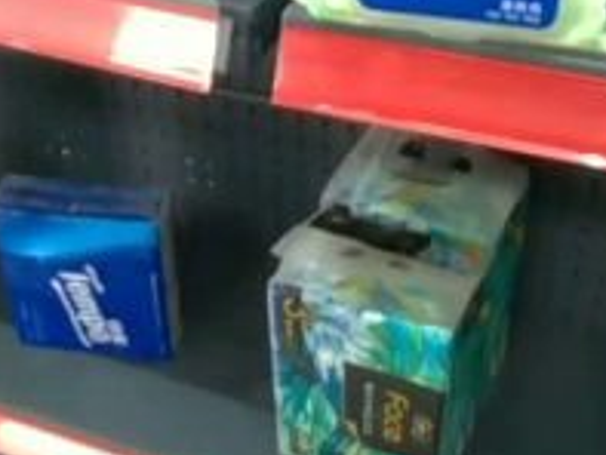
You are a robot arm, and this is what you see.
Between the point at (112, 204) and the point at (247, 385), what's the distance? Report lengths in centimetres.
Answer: 18.7 cm.
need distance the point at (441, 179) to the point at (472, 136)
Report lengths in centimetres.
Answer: 24.9 cm.
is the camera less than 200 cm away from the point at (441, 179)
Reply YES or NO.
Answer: YES.
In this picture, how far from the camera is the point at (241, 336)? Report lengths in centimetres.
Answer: 89.6 cm.
